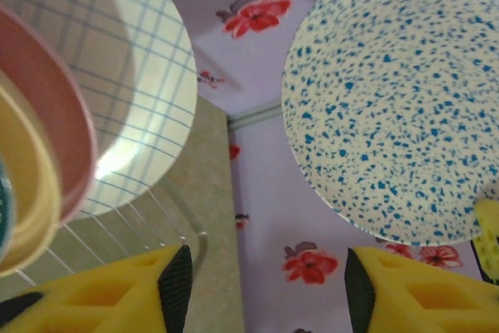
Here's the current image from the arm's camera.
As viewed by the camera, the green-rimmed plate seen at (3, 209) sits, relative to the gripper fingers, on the left.
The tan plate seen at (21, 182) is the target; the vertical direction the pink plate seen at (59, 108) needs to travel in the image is down.
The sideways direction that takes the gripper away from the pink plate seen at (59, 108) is right.
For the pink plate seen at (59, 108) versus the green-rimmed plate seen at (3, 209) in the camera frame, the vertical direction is up.
